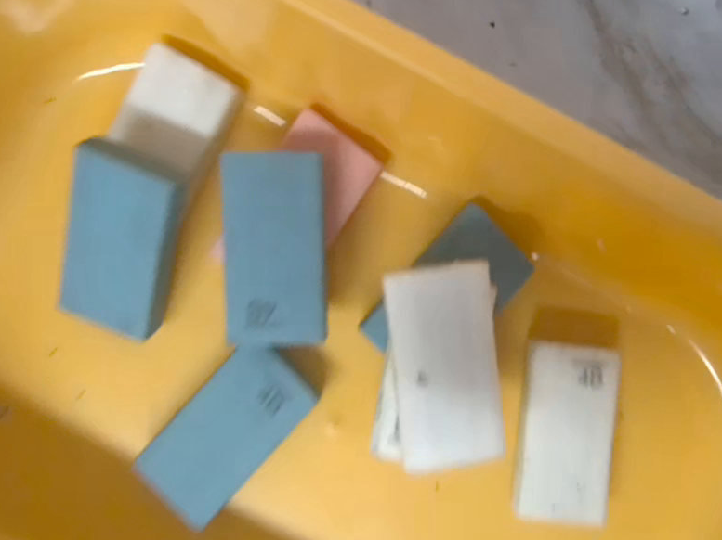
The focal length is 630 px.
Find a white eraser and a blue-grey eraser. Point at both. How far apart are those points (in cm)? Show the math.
White eraser: pixel (570, 387), depth ≈ 16.6 cm
Blue-grey eraser: pixel (242, 414), depth ≈ 16.1 cm
Gap in the image plane ≈ 8.5 cm
Depth gap = 16.6 - 16.1 = 0.5 cm
Total distance = √(gap in the image plane² + depth gap²) = √(8.5² + 0.5²) = 8.5 cm
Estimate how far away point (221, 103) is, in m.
0.161
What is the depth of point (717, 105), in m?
0.181
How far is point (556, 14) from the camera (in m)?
0.179
